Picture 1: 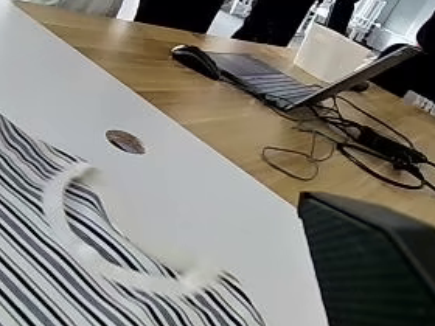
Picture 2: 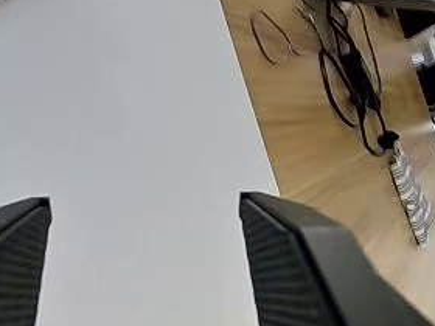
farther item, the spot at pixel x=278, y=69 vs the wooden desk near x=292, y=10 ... the wooden desk near x=292, y=10
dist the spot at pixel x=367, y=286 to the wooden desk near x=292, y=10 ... 680 mm
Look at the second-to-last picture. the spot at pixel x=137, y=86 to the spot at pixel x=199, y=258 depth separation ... 276 mm
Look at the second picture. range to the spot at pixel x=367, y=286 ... 69 mm
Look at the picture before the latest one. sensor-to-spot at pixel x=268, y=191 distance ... 505 mm
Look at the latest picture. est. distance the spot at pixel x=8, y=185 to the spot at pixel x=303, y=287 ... 211 mm
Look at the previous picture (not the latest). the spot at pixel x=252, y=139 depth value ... 642 mm
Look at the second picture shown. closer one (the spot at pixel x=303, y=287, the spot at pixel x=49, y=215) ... the spot at pixel x=303, y=287
